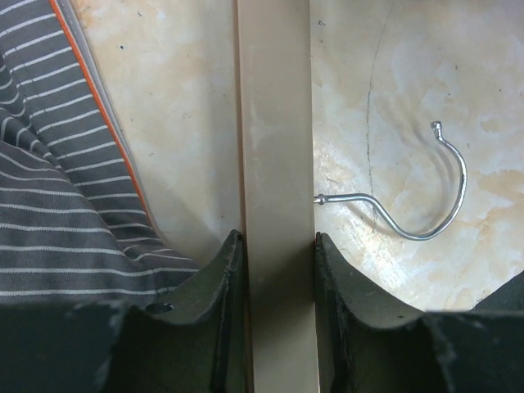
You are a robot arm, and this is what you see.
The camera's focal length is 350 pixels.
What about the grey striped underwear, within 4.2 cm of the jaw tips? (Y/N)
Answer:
N
